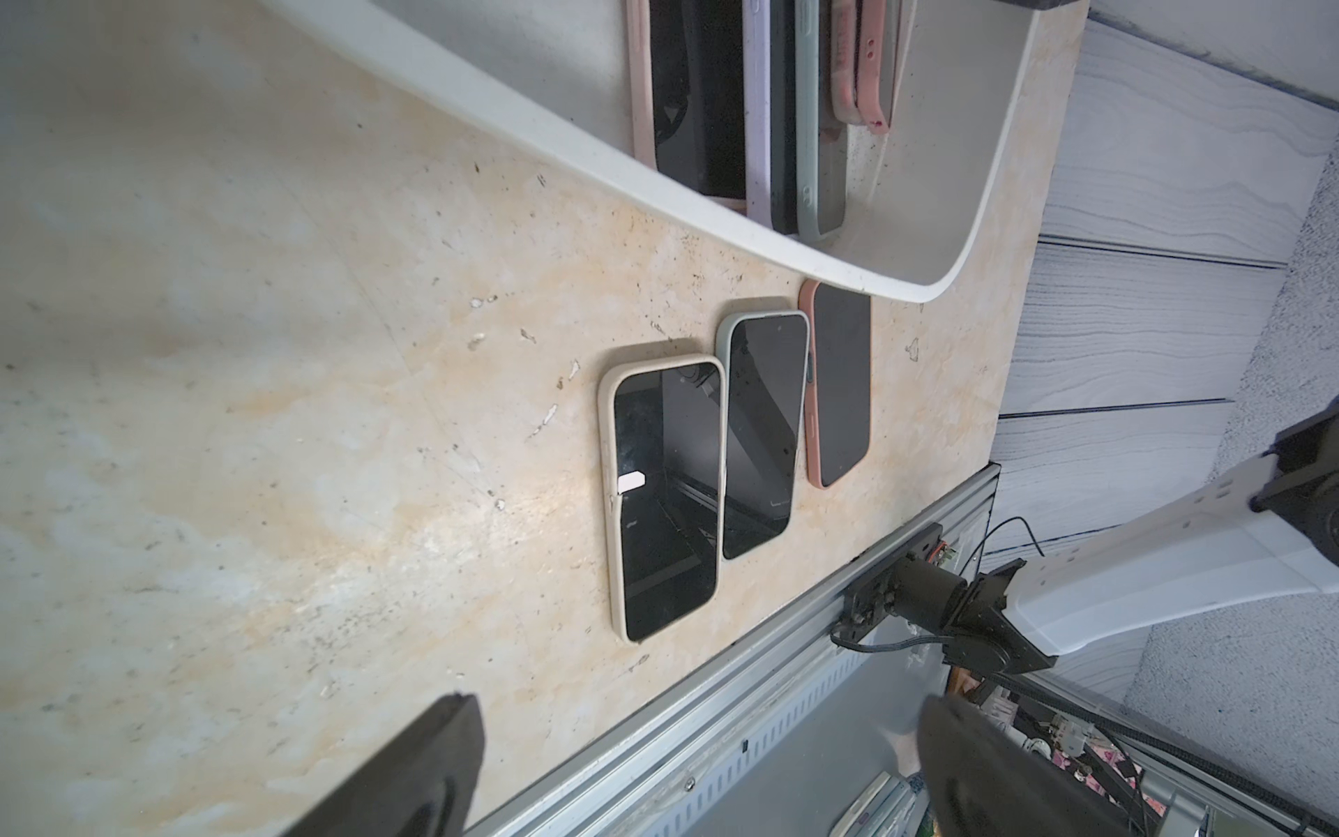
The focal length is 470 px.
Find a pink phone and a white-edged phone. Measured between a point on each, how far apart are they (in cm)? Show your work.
Pink phone: pixel (839, 50), depth: about 22.0 cm
White-edged phone: pixel (662, 399), depth: about 23.6 cm
Difference across the image: about 17.4 cm
Depth difference = 23.6 - 22.0 = 1.6 cm
Total distance = sqrt(difference across the image^2 + depth difference^2) = sqrt(17.4^2 + 1.6^2) = 17.5 cm
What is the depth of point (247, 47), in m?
0.12
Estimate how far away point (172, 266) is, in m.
0.13
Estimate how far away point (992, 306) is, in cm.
51.9
